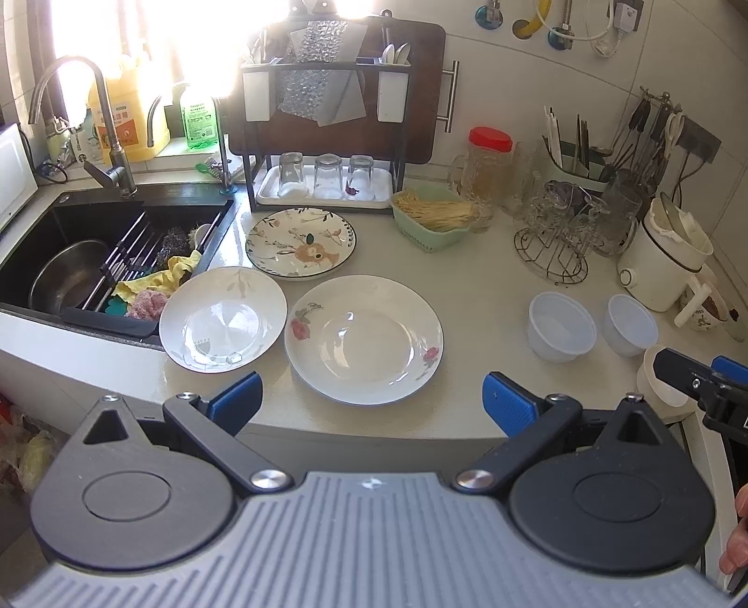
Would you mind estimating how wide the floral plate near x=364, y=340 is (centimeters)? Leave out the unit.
19.6

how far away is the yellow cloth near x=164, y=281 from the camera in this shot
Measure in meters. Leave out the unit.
0.561

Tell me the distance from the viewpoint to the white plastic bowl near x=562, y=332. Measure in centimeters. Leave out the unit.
50.1

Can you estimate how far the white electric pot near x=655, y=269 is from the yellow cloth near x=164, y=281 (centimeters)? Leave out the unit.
91.8

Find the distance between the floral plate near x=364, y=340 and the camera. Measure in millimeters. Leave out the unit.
460

